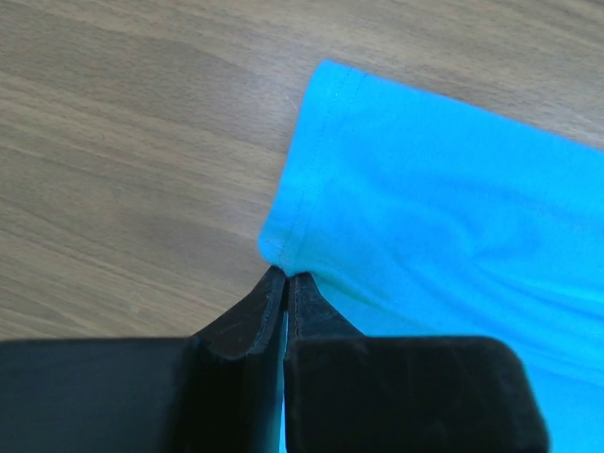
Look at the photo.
The straight-line distance between the surface at (164, 240) and the surface at (58, 33) is 0.10 m.
Of the surface at (285, 282) and the surface at (362, 297), the one farther from the camera is the surface at (362, 297).
Measured from the camera, the farther of the surface at (164, 240) and the surface at (461, 161) is the surface at (164, 240).
The distance from the camera to the surface at (163, 81) is 0.16 m.
